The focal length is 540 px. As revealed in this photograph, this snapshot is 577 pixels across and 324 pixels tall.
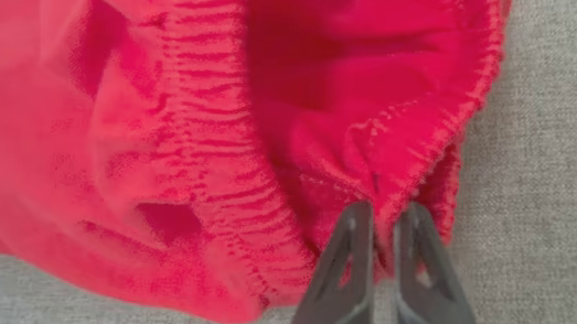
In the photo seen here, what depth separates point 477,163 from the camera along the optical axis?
5.10 inches

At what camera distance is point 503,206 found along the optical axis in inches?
4.84

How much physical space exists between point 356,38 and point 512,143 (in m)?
0.047

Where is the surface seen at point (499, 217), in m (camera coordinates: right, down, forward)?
(0.050, 0.014, 0.122)

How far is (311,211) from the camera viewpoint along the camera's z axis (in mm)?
110

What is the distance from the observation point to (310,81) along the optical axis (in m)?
0.124

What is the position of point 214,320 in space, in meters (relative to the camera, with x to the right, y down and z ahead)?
(-0.018, 0.039, 0.139)

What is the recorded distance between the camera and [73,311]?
16.4 cm

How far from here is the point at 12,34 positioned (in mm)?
203

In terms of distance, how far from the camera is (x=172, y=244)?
0.131m

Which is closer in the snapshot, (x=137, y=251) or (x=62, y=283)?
(x=137, y=251)

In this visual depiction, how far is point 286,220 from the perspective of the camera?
10.3 cm

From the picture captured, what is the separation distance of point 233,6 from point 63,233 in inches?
3.68

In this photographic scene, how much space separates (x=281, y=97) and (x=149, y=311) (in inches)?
2.79

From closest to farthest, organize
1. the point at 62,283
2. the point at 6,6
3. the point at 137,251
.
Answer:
the point at 137,251, the point at 62,283, the point at 6,6

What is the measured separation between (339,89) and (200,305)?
63mm

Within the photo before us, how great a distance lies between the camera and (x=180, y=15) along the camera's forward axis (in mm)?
92

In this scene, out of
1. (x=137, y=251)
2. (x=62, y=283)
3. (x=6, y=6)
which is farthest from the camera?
(x=6, y=6)

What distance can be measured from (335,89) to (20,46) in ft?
0.403

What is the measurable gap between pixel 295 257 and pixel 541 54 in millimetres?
86

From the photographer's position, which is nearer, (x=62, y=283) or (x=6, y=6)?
(x=62, y=283)

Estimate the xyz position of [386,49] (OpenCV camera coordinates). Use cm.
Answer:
(2.2, -2.6, 12.1)
